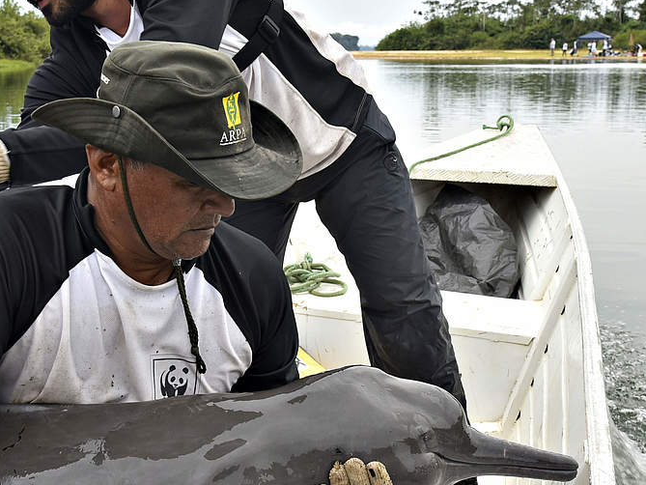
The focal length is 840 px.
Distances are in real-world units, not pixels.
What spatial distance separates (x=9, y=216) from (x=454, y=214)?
561cm

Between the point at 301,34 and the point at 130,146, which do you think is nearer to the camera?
the point at 130,146

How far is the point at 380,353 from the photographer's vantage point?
347cm

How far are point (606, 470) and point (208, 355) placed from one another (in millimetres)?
1232

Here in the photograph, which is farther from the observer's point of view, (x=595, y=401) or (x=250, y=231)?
(x=250, y=231)

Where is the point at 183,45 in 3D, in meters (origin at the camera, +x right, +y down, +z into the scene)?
(-0.32, -0.44, 1.90)

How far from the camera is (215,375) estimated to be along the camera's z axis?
7.48ft

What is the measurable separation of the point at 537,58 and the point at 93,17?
8159 cm

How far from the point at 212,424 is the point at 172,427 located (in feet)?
0.33

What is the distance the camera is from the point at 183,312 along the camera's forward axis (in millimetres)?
2176

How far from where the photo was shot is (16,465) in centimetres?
194

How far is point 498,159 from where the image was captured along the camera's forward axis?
8032mm

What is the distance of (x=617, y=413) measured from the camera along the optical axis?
21.2 ft

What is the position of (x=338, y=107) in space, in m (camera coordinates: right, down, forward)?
(0.06, -0.52, 3.31)

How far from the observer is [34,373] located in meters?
2.07

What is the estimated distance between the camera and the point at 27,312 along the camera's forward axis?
197 cm

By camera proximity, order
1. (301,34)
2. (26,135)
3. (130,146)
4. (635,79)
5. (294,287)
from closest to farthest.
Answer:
(130,146), (26,135), (301,34), (294,287), (635,79)

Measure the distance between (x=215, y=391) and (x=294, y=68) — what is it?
1446 millimetres

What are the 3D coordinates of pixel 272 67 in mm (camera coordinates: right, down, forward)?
(-191, -659, 3187)

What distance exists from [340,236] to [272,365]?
3.63ft

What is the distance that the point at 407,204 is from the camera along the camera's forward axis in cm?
339

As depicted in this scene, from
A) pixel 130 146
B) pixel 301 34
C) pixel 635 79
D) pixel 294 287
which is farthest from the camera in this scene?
pixel 635 79
